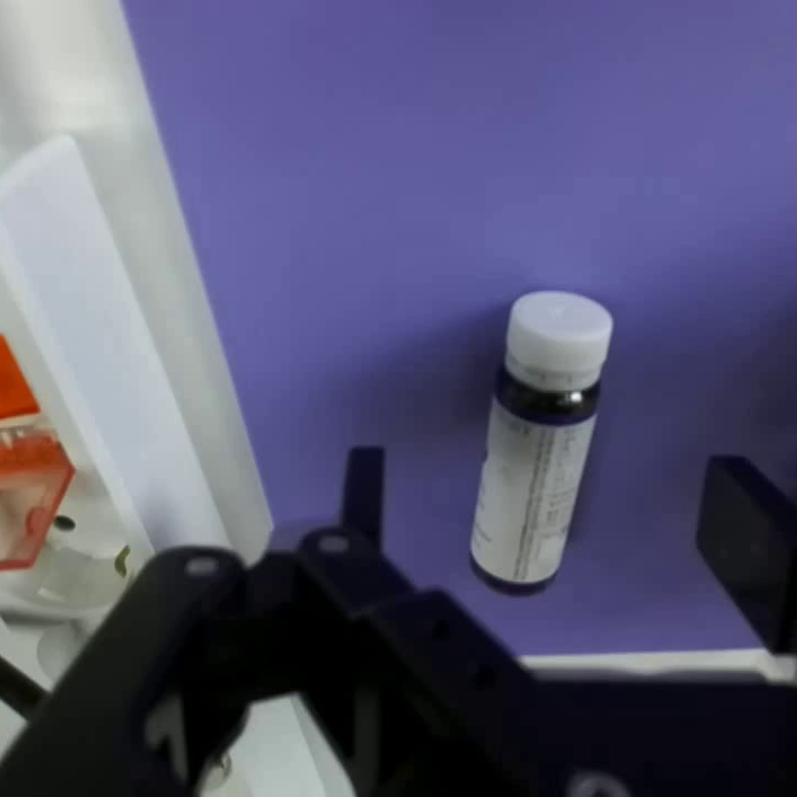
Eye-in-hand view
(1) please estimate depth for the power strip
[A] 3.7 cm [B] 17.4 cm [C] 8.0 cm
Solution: B
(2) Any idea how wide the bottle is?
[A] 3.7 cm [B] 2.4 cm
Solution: B
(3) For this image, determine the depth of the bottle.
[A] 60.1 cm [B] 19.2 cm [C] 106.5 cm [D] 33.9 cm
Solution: B
